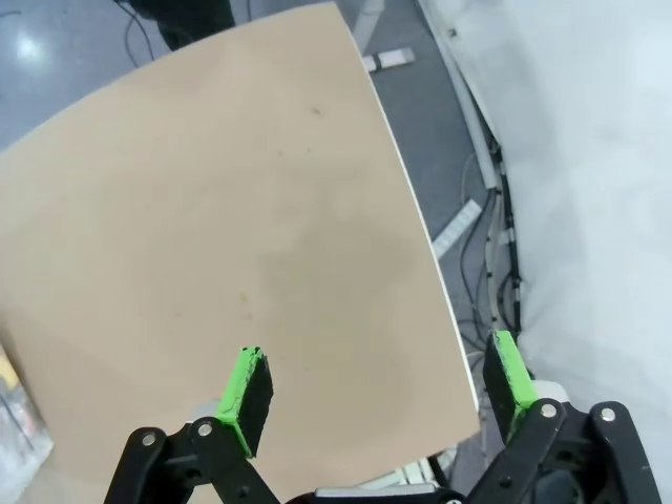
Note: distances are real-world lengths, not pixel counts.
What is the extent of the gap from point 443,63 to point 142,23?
1185 millimetres

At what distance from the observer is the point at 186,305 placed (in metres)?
0.403

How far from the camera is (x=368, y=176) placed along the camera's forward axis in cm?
41.6

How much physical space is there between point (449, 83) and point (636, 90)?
2.518 feet

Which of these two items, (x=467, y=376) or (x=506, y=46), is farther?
(x=506, y=46)

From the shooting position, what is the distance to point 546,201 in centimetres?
103.2

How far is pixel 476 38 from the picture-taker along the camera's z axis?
106.7cm

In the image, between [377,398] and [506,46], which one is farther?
[506,46]

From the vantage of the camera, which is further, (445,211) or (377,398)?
(445,211)

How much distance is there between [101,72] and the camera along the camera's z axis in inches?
45.23

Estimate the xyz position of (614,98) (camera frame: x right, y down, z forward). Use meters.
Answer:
(0.650, -0.377, 0.661)

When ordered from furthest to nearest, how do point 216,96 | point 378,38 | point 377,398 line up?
1. point 378,38
2. point 377,398
3. point 216,96

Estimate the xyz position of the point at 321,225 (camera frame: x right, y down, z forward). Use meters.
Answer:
(-0.016, -0.038, 0.414)

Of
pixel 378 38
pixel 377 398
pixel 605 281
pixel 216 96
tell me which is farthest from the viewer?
pixel 378 38

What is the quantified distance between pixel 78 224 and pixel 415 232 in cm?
40.0

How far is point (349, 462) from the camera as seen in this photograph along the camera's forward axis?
0.447 meters

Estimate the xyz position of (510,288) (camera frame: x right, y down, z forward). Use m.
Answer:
(0.637, 0.104, 1.290)

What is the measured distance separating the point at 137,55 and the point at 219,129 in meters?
1.184

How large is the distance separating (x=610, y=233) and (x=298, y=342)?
86.1 cm

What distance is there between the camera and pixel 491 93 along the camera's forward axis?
111.2 centimetres

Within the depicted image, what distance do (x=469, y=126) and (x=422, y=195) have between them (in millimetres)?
313

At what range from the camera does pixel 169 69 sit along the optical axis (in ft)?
1.238

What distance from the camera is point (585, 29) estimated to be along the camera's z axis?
0.653 meters
